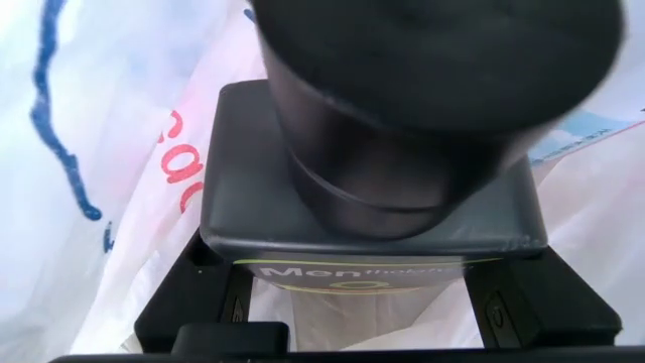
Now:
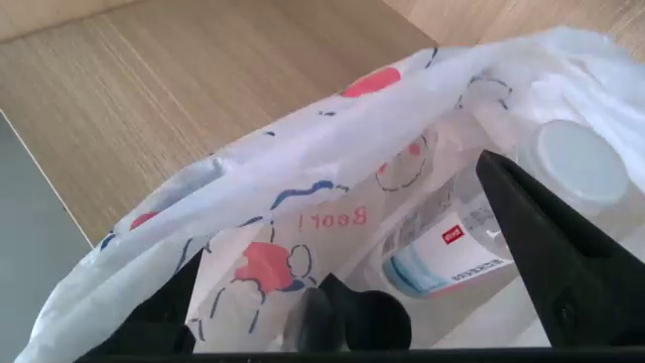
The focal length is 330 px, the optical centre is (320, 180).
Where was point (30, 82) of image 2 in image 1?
out of view
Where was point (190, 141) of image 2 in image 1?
out of view
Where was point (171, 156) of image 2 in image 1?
out of view
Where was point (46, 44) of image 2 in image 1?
out of view
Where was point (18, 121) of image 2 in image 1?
out of view
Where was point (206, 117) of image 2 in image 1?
out of view
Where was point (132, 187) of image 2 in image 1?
out of view
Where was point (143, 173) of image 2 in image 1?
out of view
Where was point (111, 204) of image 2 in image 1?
out of view
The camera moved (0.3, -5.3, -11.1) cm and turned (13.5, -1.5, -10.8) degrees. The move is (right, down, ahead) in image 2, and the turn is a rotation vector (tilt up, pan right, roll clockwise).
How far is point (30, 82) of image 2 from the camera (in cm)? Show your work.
In image 1: out of view, so can't triangulate
Depth ≈ 27.6 cm
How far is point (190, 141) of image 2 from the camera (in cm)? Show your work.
In image 1: out of view, so can't triangulate
Depth ≈ 27.6 cm
